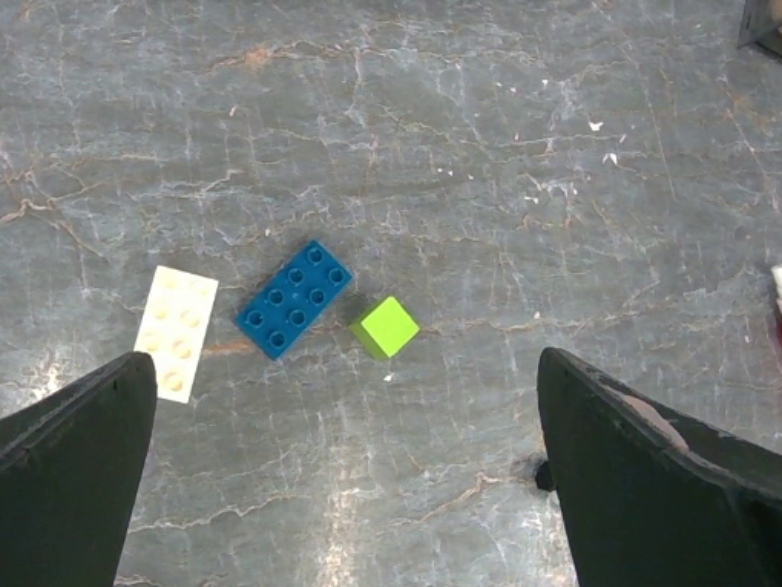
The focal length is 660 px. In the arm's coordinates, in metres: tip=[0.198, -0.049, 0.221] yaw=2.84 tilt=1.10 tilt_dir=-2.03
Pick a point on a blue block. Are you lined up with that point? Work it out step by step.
Blue block: pixel (312, 278)
Going straight down, the gripper lands at: (231, 393)
Offset right in the image ≈ 0.041 m
Offset up in the image ≈ 0.062 m
Image right, in the arm's axes = (cos(yaw), sin(yaw)) = (cos(2.84), sin(2.84)) = (-0.955, 0.297)
Image up, in the arm's axes = (-sin(yaw), cos(yaw)) = (-0.297, -0.955)
Move = offset right × image right + offset up × image up = 0.041 × (-0.955, 0.297) + 0.062 × (-0.297, -0.955) = (-0.058, -0.047) m
Goal = tip + move = (0.198, -0.049) + (-0.058, -0.047) = (0.140, -0.096) m
Length of the move = √((-0.058)² + (-0.047)²) = 0.075 m
Lined up (within 0.02 m)? 0.075 ≥ 0.02, so no
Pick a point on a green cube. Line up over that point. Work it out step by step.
Green cube: pixel (384, 328)
Going straight down, the gripper lands at: (231, 393)
Offset right in the image ≈ 0.078 m
Offset up in the image ≈ 0.034 m
Image right, in the arm's axes = (cos(yaw), sin(yaw)) = (cos(2.84), sin(2.84)) = (-0.955, 0.297)
Image up, in the arm's axes = (-sin(yaw), cos(yaw)) = (-0.297, -0.955)
Move = offset right × image right + offset up × image up = 0.078 × (-0.955, 0.297) + 0.034 × (-0.297, -0.955) = (-0.085, -0.009) m
Goal = tip + move = (0.198, -0.049) + (-0.085, -0.009) = (0.113, -0.058) m
Length of the move = √((-0.085)² + (-0.009)²) = 0.085 m
Lined up before moving (within 0.02 m)? 0.085 ≥ 0.02, so no
